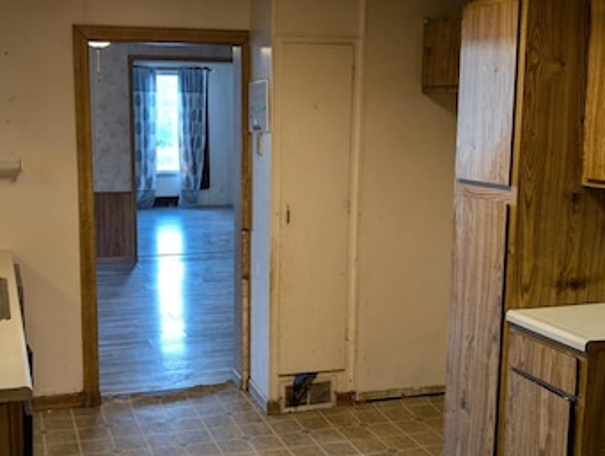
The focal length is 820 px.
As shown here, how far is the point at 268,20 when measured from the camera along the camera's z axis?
4.34 m

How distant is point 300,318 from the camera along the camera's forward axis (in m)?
4.53

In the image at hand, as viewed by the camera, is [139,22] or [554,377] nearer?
[554,377]

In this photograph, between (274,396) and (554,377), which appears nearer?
(554,377)

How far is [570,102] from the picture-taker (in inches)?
126

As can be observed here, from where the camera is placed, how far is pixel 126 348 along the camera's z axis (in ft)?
18.6

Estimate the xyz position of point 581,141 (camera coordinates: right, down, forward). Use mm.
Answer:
(1066, -332, 3228)

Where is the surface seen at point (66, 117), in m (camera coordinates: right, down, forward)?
(-1.26, -0.59, 4.38)

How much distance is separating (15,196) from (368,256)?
76.4 inches

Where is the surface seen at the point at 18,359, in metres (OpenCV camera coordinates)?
(-0.85, 0.39, 2.43)

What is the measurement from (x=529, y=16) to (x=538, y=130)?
1.38ft

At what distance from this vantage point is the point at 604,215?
3.33 metres

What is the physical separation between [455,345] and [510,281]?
20.6 inches

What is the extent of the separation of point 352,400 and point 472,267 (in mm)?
1494

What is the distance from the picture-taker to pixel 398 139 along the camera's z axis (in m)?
4.58

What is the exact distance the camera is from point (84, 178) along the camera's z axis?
4.44 meters

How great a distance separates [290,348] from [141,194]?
897 cm

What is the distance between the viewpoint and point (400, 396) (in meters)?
4.78

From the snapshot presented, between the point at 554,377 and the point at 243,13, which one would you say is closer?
the point at 554,377

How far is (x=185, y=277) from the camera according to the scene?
8.15 meters

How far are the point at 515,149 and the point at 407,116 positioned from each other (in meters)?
1.44

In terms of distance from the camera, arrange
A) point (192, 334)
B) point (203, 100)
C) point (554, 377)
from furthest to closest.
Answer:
point (203, 100) → point (192, 334) → point (554, 377)

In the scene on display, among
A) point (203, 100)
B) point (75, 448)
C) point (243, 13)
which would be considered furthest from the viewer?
point (203, 100)
